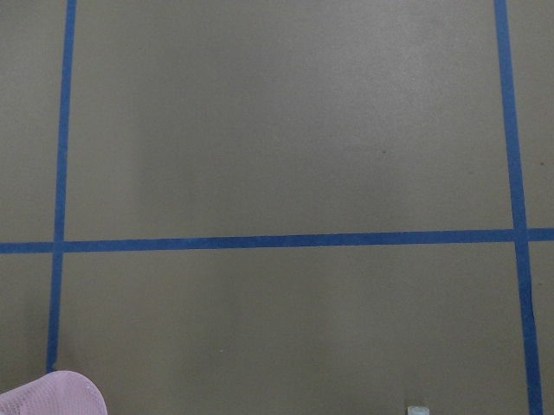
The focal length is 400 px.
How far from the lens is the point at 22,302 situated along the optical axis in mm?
362

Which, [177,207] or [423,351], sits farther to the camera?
[177,207]

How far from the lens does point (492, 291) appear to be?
1.024 ft

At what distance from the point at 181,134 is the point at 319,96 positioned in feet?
0.422

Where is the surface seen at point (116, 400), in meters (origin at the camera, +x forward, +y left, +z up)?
(0.339, 0.137, -0.166)

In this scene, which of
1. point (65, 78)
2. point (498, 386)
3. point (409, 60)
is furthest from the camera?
point (65, 78)

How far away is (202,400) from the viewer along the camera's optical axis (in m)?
0.330

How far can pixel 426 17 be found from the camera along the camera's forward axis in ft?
1.136

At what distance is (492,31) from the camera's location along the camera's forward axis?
33.7cm

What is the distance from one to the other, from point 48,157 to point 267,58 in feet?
0.743

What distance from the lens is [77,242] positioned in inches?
14.25

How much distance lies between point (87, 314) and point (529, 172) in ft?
1.282

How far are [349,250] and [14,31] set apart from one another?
0.394 meters

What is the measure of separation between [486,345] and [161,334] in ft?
0.862

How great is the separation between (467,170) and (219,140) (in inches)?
8.31

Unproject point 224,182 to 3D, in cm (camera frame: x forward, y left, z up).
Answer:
(35.1, 4.6, 2.0)

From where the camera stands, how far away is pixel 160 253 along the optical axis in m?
0.351

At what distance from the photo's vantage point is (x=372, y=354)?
0.318 meters

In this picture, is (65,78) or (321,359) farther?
(65,78)

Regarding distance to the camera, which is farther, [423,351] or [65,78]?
[65,78]

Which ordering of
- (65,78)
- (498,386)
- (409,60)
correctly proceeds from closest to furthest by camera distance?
(498,386) < (409,60) < (65,78)

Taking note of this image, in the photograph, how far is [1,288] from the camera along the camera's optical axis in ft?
1.202

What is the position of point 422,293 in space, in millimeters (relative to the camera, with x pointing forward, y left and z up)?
(319, -116, -70)
